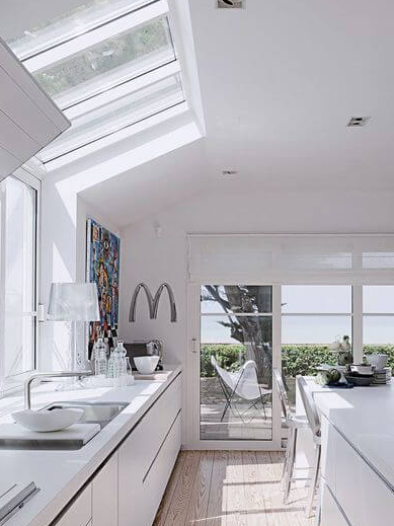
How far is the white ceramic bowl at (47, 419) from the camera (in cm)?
259.2
